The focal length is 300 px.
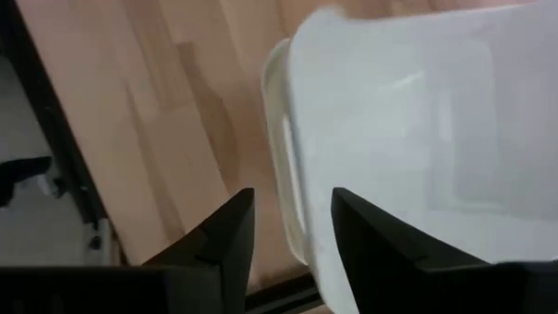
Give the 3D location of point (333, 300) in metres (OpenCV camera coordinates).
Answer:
(0.028, 0.075, 0.156)

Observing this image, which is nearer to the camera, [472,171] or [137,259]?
[472,171]

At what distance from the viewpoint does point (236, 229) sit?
0.072 m

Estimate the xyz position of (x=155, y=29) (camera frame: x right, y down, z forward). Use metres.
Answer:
(-0.090, -0.093, 0.215)

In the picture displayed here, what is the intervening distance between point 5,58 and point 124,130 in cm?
9.4

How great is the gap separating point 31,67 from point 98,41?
50mm

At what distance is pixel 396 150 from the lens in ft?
0.667

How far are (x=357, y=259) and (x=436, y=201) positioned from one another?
160mm

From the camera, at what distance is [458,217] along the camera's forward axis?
21.6 cm

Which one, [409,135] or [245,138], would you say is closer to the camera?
[409,135]

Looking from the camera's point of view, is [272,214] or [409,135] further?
[272,214]

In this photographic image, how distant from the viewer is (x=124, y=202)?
23.2 cm

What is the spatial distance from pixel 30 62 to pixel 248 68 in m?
0.156

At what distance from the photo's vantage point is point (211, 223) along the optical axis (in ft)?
0.247

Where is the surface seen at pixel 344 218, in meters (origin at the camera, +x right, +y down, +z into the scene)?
(0.020, 0.019, 0.093)

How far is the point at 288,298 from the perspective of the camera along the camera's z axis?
25.4 centimetres

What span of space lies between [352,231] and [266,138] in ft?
0.520

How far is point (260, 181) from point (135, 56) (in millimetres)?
133

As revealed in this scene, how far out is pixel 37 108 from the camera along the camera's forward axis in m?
0.212

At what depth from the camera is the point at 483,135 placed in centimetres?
21.0

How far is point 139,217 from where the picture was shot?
9.25 inches
